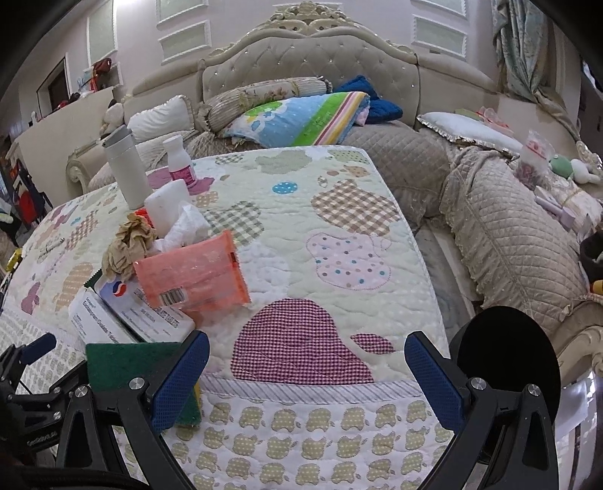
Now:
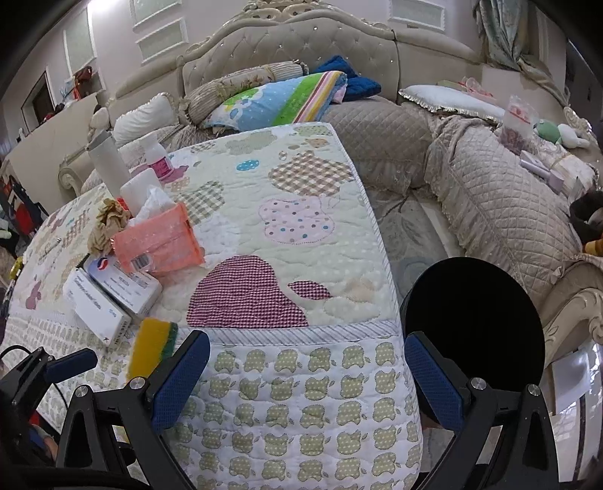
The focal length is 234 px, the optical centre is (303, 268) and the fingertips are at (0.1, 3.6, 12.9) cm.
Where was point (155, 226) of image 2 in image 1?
[194, 257]
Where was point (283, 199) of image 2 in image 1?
[332, 235]
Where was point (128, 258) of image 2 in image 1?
[156, 291]
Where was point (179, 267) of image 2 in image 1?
[222, 307]
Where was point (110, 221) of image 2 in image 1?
[134, 242]
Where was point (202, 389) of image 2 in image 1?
[257, 449]
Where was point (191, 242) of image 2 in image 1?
[236, 279]
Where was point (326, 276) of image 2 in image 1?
[390, 329]
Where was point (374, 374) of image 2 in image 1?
[433, 426]
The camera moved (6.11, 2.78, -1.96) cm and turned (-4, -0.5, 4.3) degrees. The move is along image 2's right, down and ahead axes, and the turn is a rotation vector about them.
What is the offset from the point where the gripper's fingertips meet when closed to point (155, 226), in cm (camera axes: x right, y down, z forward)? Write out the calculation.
Match in image 1: (194, 257)
Lens distortion: too large to triangulate
Estimated depth ≈ 20.3 cm
Right of the camera ≈ -15.3 cm
Down from the camera ≈ -4.3 cm
From the fingertips = (right, down, depth) - fingertips = (-15.3, -4.3, 20.3) - (0.1, 3.6, 12.9) = (-15.4, -7.9, 7.4) cm
Between the fingers? no
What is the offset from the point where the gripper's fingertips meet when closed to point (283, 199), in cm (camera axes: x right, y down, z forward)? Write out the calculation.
Match in image 1: (332, 235)
Lens distortion: small
Corrected for the turn = (332, 235) rotated by (4, 0.5, -4.3) degrees = (331, 216)
Shift in x = 331 - 283 = 48 px
Pixels from centre = 331 - 303 = 28 px
Depth = (focal length * move right - pixels from centre * move ahead) / shift = (234 * 6.11 - 28 * (-1.96)) / 48 = (1429.74 - (-54.88)) / 48 = 1484.62 / 48 = 30.9 cm
Right of the camera ≈ -2.8 cm
Down from the camera ≈ -9.3 cm
From the fingertips = (right, down, depth) - fingertips = (-2.8, -9.3, 30.9) - (0.1, 3.6, 12.9) = (-2.9, -12.9, 18.0) cm
Between the fingers? no
